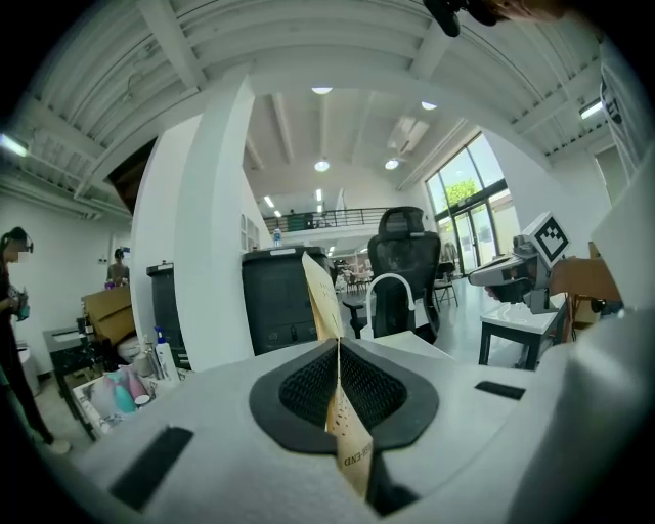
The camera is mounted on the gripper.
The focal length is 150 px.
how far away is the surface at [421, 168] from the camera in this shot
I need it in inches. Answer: ~178.4 inches
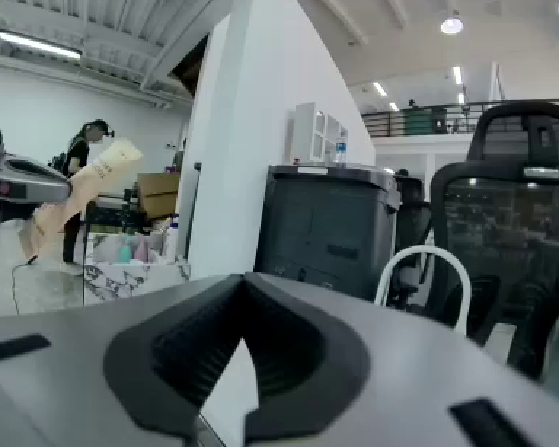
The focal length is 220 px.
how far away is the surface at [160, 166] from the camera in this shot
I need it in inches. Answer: ~146.3 inches
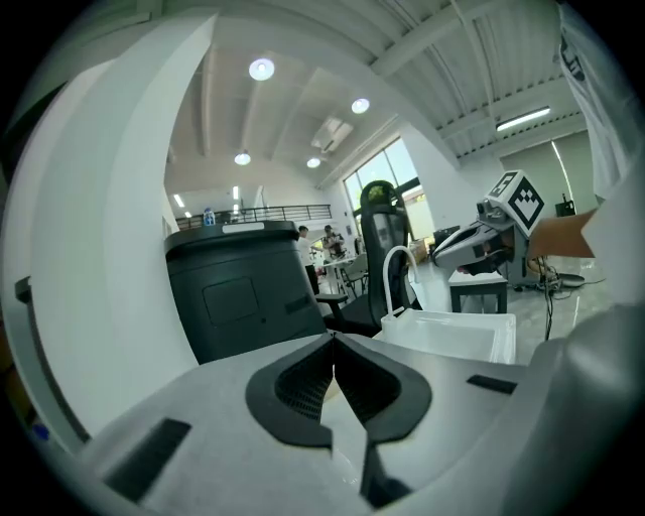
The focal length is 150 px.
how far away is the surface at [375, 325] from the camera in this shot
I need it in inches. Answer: ~26.3 inches
